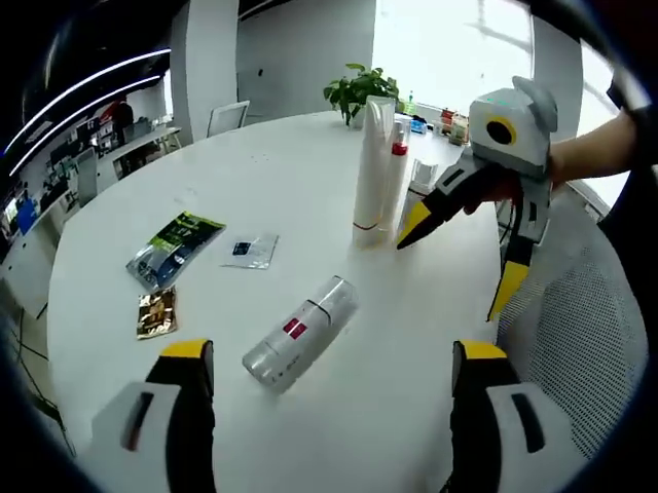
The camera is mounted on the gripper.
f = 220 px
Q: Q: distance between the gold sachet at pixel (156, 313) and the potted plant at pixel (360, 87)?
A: 1.019 m
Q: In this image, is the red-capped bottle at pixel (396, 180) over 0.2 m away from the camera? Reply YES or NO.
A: YES
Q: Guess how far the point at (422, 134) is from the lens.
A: 1.021 m
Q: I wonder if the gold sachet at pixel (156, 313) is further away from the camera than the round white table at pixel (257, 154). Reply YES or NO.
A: NO
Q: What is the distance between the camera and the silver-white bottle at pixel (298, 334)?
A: 0.165 m
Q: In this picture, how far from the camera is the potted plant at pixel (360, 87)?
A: 0.761 m
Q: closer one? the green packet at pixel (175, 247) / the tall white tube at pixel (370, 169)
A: the tall white tube
